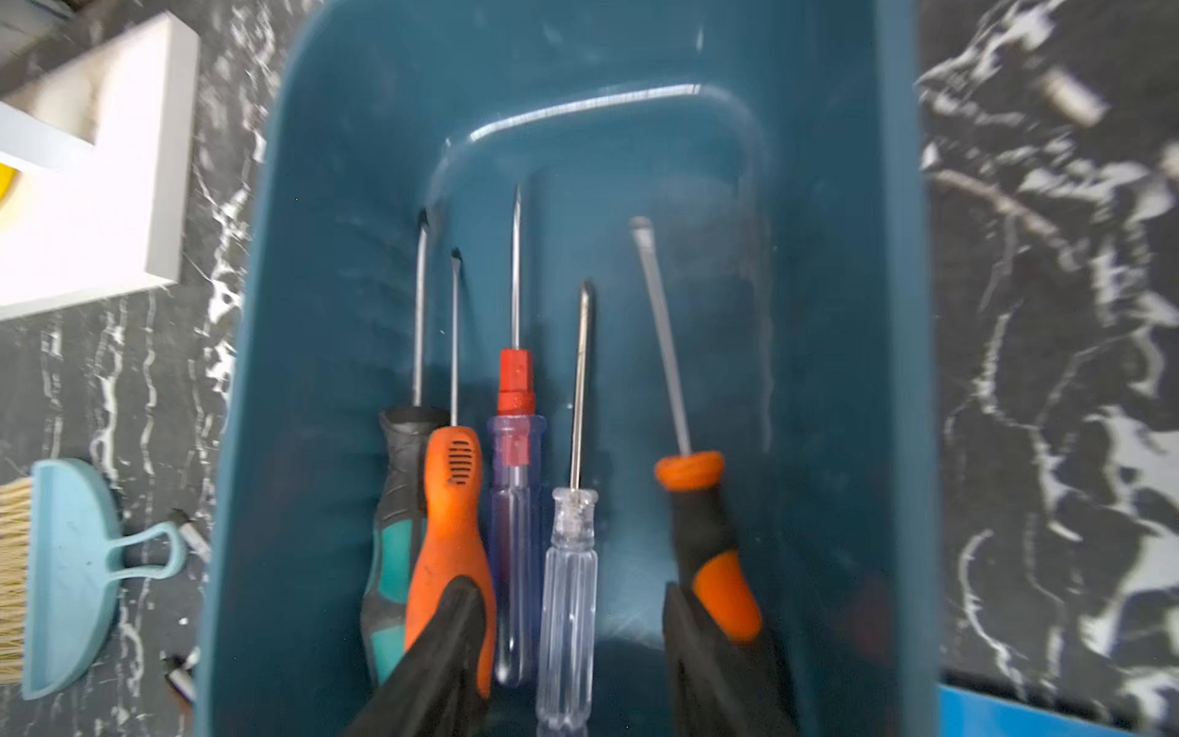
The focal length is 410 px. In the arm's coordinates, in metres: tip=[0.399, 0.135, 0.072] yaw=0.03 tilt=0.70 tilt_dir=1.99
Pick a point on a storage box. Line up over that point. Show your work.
Storage box: at (269, 383)
Where the gripper would land: (619, 555)
Gap right in the picture: about -0.096 m
Gap up in the picture: about 0.052 m
Picture right, in the arm's axes = (cos(yaw), sin(yaw)) = (cos(0.03), sin(0.03)) = (1.000, 0.030)
Picture up, in the arm's axes = (-sin(yaw), cos(yaw)) = (-0.030, 1.000)
Move = gap right * picture right + gap up * picture up = -0.096 * (1.000, 0.030) + 0.052 * (-0.030, 1.000) = (-0.098, 0.049) m
Target = tip + move = (0.399, 0.135) + (-0.098, 0.049) = (0.301, 0.184) m
Length of the move = sqrt((-0.098)^2 + 0.049^2) = 0.110 m
Lined up to begin with (within 0.02 m)? 0.110 >= 0.02, so no
